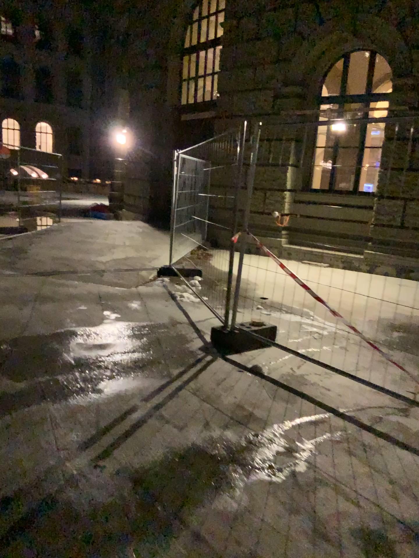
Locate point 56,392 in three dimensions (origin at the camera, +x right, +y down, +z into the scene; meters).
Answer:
(-0.98, 0.77, 3.00)

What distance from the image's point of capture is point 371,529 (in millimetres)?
1988

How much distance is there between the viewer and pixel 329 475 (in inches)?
92.7

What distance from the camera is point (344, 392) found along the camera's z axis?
341 cm

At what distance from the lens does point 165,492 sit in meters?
2.12

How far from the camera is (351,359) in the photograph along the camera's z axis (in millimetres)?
4109

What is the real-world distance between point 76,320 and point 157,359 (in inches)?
47.4

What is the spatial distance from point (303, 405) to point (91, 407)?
1.39 m

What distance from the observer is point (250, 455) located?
2475mm

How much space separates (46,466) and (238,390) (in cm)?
147

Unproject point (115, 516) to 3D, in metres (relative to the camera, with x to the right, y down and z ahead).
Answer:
(-0.39, 1.02, 1.95)

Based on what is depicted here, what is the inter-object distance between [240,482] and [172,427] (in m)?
0.59

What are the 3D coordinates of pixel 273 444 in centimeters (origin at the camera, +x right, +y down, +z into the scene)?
(36, 96, 260)

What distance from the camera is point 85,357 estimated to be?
363 centimetres

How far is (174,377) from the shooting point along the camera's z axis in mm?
3426

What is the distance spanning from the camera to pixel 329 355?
4.14 metres

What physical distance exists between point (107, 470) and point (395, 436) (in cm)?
173
